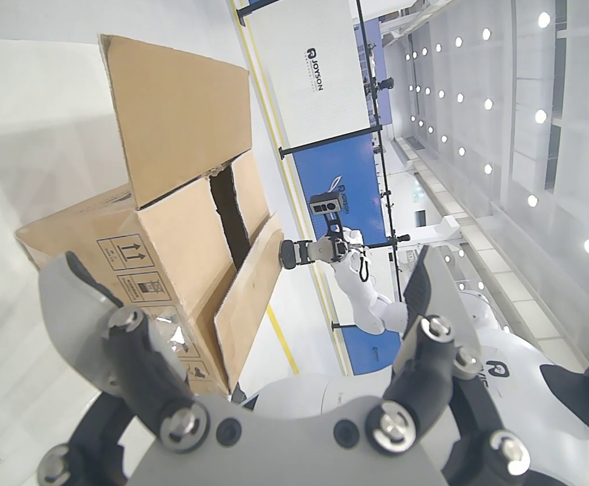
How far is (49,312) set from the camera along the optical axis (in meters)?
0.079

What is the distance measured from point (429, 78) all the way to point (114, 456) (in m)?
8.679

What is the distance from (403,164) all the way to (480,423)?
26.196ft

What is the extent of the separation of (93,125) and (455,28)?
8.011 metres

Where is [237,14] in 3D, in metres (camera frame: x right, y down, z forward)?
(-0.551, -2.223, 2.537)

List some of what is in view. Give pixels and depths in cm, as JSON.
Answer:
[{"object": "box", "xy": [178, 119], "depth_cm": 25.0}]

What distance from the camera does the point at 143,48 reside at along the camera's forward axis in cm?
19.3

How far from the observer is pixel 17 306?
0.247m

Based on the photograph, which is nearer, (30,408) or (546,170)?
(30,408)

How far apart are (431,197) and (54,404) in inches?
312.53

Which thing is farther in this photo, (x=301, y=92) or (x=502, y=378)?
(x=301, y=92)

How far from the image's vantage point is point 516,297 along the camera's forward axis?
5074 mm

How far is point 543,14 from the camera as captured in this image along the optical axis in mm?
3833

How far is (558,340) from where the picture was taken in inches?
172.00

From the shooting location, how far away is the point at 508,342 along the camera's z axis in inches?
19.42

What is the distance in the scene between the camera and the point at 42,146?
0.289 metres

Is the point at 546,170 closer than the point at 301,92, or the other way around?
the point at 301,92

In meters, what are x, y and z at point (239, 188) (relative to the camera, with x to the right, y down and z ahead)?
(-0.079, -0.080, 0.398)
